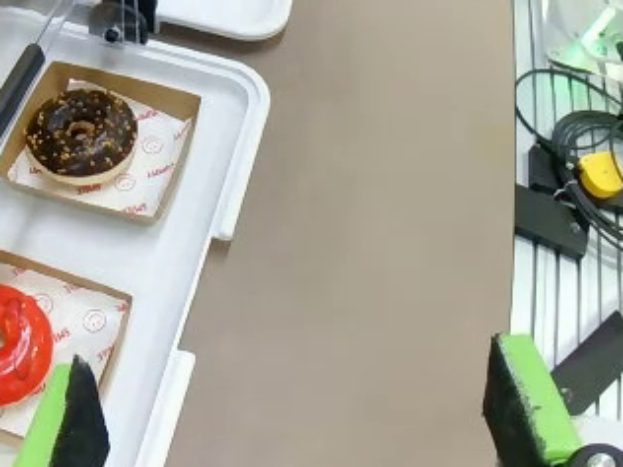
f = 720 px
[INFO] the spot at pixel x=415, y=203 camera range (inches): 25.1
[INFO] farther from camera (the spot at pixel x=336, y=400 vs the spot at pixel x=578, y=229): spot at pixel x=578, y=229
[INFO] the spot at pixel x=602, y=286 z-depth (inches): 32.2
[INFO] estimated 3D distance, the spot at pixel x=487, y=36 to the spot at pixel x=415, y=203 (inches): 10.0
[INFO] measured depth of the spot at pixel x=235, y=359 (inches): 21.1
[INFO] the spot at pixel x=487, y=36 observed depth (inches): 30.2
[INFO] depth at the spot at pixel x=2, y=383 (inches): 17.7
